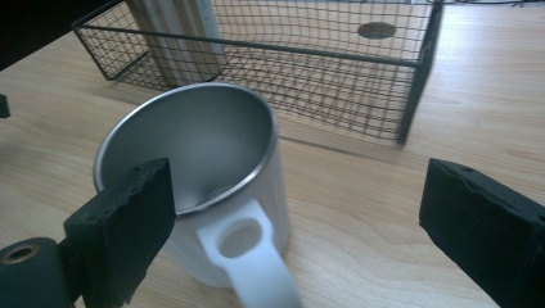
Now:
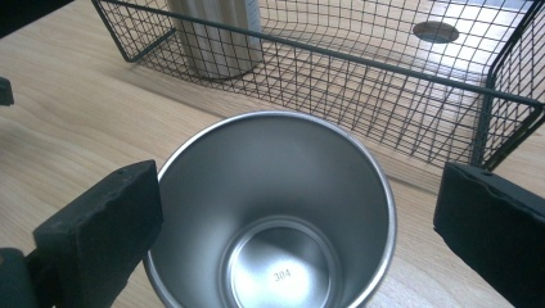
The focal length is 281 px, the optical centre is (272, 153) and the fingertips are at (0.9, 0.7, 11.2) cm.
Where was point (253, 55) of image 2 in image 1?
[218, 61]
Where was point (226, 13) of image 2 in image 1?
[187, 27]
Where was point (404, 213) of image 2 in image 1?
[341, 175]
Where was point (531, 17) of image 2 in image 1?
[440, 9]
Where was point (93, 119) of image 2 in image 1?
[78, 130]
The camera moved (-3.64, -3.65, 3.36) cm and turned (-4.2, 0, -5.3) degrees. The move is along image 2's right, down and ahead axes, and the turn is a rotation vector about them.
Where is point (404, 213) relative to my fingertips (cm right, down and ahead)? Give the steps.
Same point in image 1: (341, 175)
Lens distortion: small
Without the rotation = (341, 175) rotated by (4.2, 0, 5.3) degrees = (339, 161)
Parallax in x = 339 - 404 = -65 px
Pixels from centre = 339 - 272 = 67 px
Depth = (focal length * move right - pixels from centre * move ahead) / parallax = (281 * (-3.64) - 67 * 3.36) / (-65) = (-1022.84 - 225.12) / (-65) = -1247.96 / (-65) = 19.2 cm
Right of the camera = (x - centre x) * depth / focal length = (404 - 272) * 19.2 / 281 = 9.0 cm
Down from the camera = (y - centre y) * depth / focal length = (213 - 153) * 19.2 / 281 = 4.1 cm
From the fingertips = (right, down, depth) - fingertips = (9.0, 4.1, 19.2) - (0.9, 0.7, 11.2) = (8.1, 3.4, 8.0) cm
Between the fingers? no
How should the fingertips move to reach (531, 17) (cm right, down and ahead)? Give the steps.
Same point in image 1: (440, 9)
Lens distortion: small
Without the rotation = (440, 9) rotated by (4.2, 0, 5.3) degrees = (461, -1)
Parallax in x = 461 - 531 = -70 px
Pixels from centre = 461 - 272 = 189 px
Depth = (focal length * move right - pixels from centre * move ahead) / parallax = (281 * (-3.64) - 189 * 3.36) / (-70) = (-1022.84 - 635.04) / (-70) = -1657.88 / (-70) = 23.7 cm
Right of the camera: about 22.0 cm
Down from the camera: about -11.6 cm
From the fingertips = (right, down, depth) - fingertips = (22.0, -11.6, 23.7) - (0.9, 0.7, 11.2) = (21.1, -12.3, 12.5) cm
Between the fingers? no
